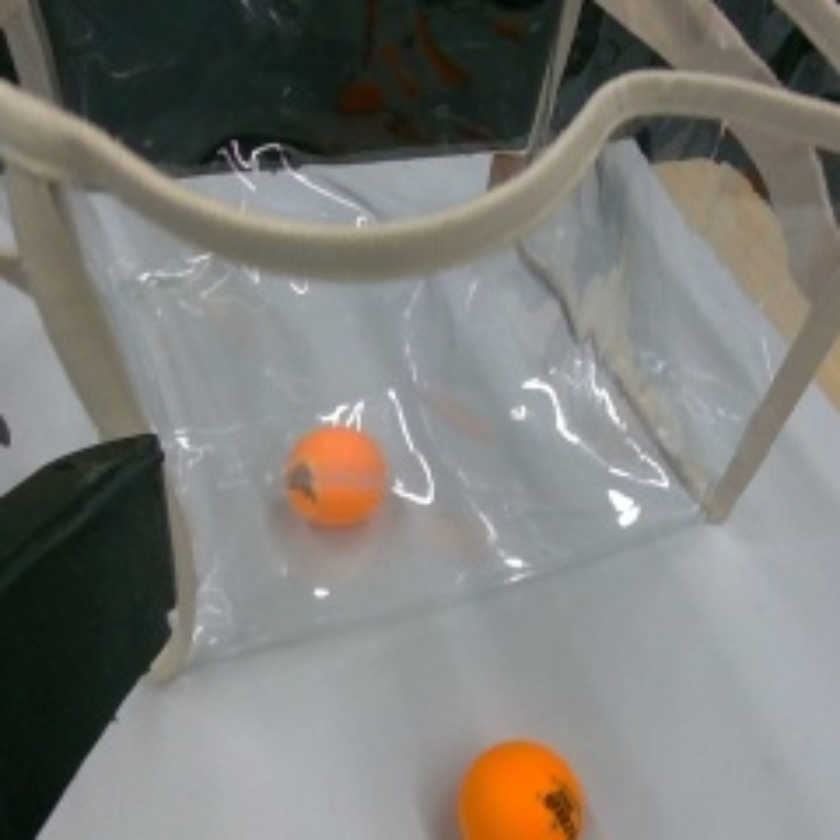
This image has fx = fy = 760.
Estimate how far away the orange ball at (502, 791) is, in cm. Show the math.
True size ~ 3.7 cm
Opposite edges: (460, 791), (579, 791)
Size in the image = 579 - 460 = 119 px
Depth = focal length * true size / size in the image = 760 * 3.7 / 119 = 23.6 cm
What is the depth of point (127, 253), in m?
0.383
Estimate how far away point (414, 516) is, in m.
0.321
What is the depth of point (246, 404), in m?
0.342
